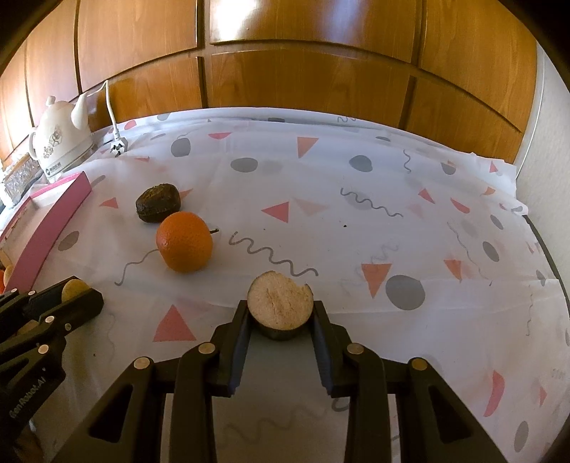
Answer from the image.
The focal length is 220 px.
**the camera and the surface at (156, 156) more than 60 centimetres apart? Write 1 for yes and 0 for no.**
0

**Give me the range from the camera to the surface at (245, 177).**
21.9 centimetres

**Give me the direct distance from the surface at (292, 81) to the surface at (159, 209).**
32.5 centimetres

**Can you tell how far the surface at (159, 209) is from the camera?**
16.0 centimetres

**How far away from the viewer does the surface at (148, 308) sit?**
11.7 centimetres

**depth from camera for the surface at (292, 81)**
30.6 centimetres

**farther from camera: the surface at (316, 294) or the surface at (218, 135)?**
the surface at (218, 135)

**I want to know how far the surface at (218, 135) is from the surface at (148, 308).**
21.9 centimetres

